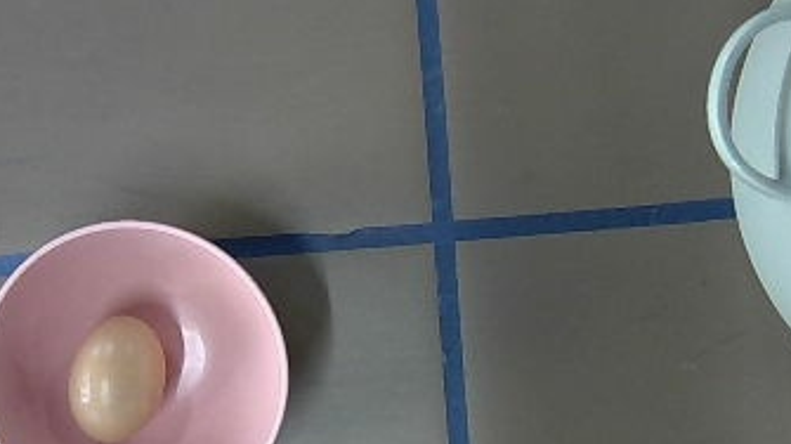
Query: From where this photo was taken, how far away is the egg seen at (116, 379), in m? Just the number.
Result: 0.49
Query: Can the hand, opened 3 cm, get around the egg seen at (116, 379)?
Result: No.
